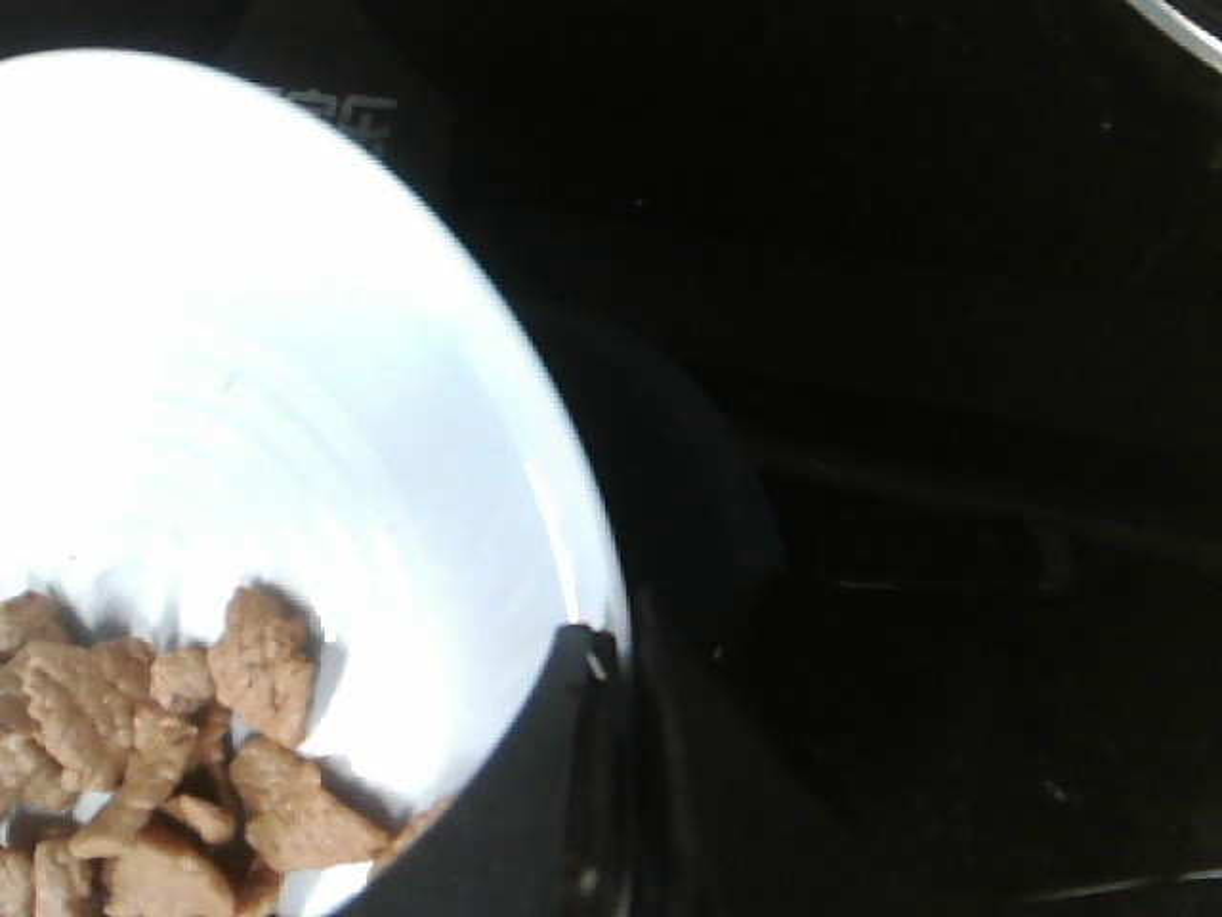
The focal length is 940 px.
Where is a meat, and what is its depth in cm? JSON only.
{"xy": [298, 830], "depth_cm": 13.1}
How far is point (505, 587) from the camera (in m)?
0.12
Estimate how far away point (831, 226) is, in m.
0.17
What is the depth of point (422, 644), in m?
0.14
